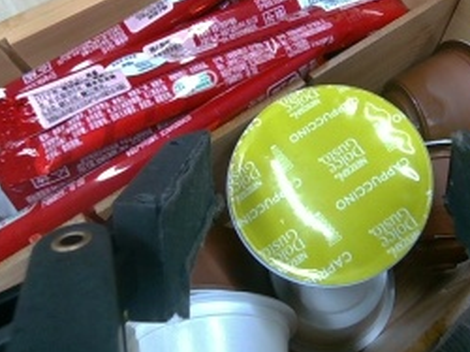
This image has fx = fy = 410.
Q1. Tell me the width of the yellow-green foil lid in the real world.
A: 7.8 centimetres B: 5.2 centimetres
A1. B

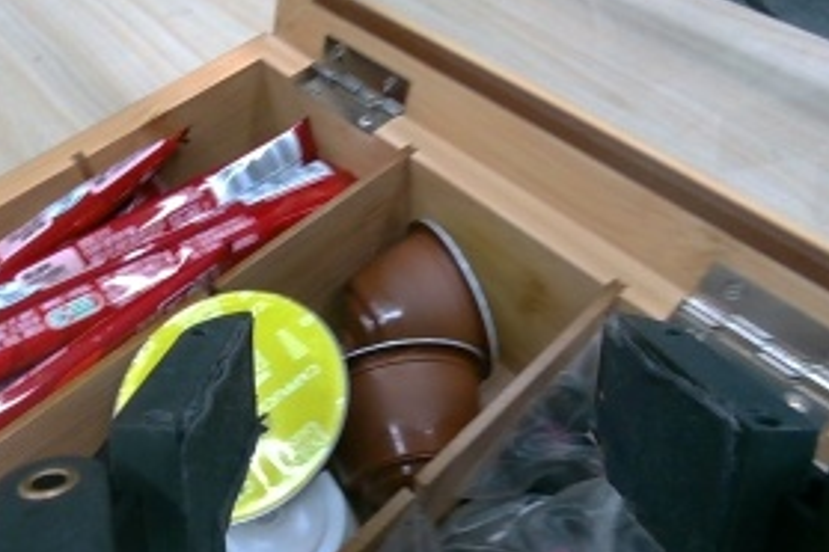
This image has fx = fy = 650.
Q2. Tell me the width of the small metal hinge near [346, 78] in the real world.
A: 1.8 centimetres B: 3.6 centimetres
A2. A

